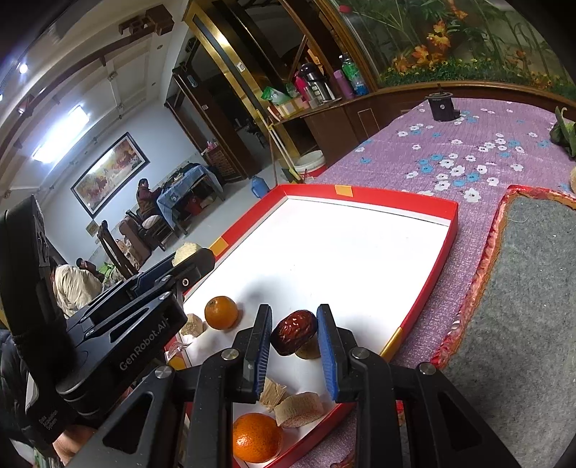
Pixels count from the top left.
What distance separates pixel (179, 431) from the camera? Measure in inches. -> About 1.9 inches.
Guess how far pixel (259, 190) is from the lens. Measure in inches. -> About 86.7 inches.
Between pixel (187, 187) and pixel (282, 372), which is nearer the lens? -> Pixel (282, 372).
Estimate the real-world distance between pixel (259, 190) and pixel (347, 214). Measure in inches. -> About 82.2 inches.
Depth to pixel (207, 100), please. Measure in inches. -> About 112.9 inches.
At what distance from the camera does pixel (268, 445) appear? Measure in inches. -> About 3.6 inches.
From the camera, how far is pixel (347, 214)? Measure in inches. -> About 9.8 inches.
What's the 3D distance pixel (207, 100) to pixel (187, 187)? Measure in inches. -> About 62.0 inches.
